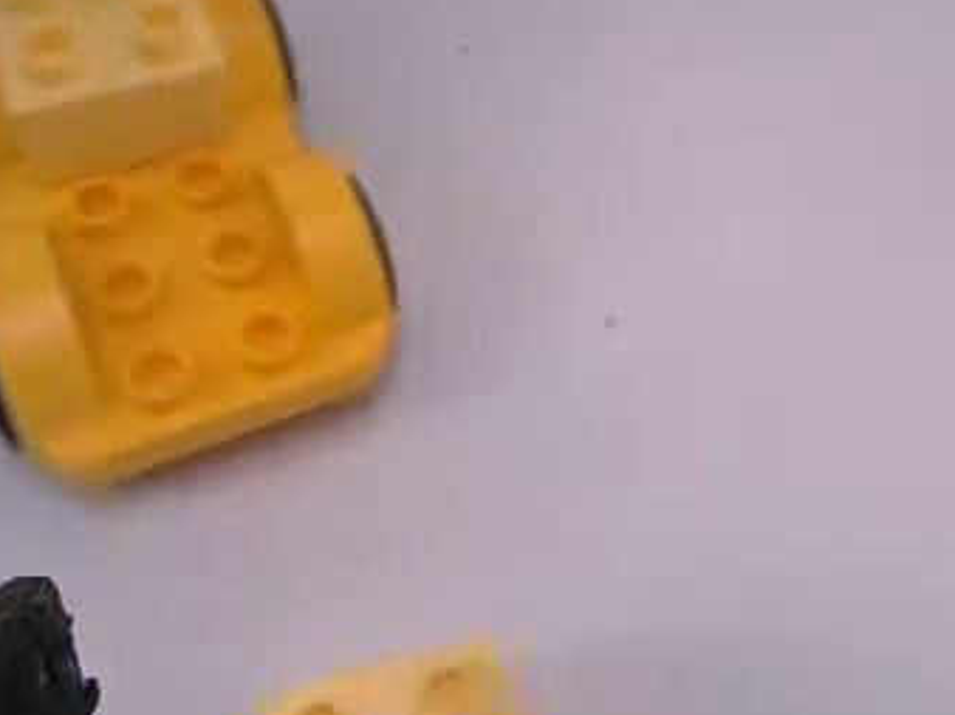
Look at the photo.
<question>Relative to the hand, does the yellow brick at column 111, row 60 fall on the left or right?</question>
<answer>Left.</answer>
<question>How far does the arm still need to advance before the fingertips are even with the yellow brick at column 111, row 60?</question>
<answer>9.2 cm.</answer>
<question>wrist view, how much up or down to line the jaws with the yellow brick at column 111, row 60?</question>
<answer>Up by 2.2 cm.</answer>
